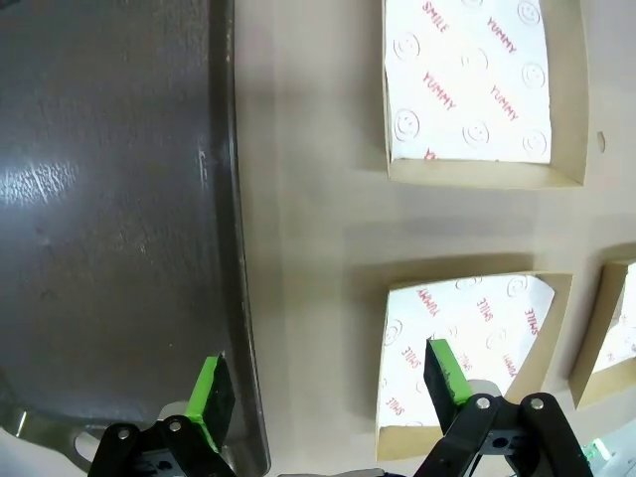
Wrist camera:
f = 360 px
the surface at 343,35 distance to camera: 7in
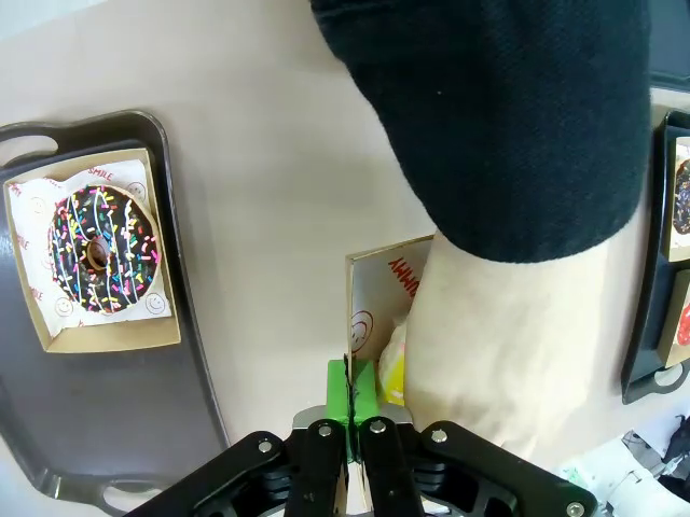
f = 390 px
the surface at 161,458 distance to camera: 13in
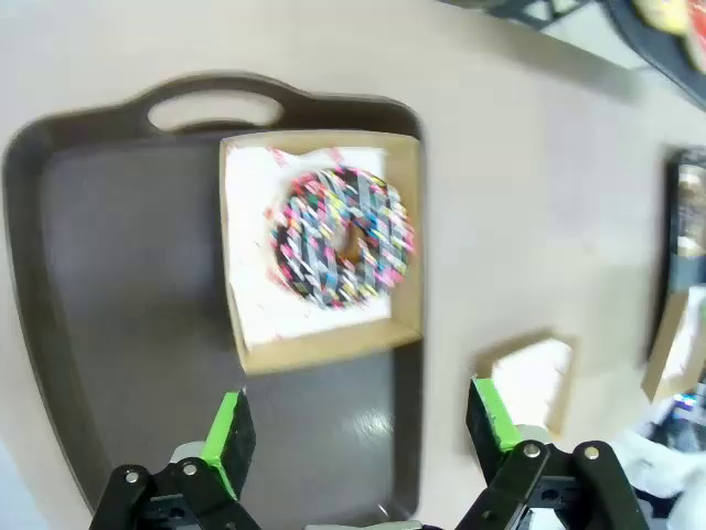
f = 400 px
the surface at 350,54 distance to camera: 11in
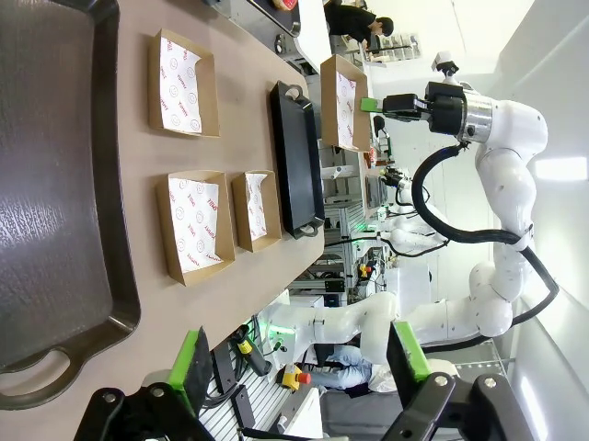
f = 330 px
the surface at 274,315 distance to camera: 40in
